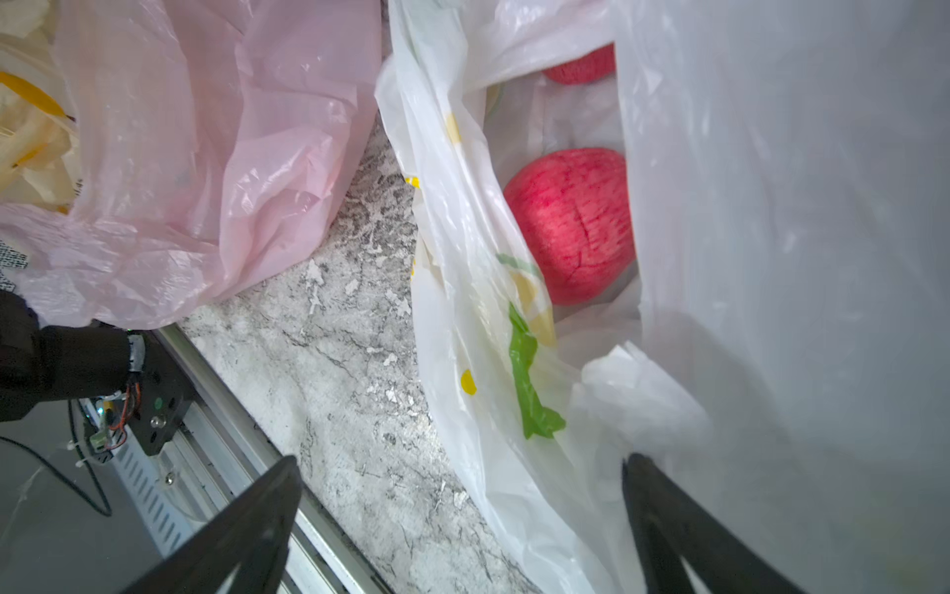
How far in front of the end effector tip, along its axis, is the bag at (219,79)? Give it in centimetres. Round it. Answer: 27 centimetres.
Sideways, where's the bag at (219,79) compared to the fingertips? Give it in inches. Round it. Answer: That's 8 inches to the left.
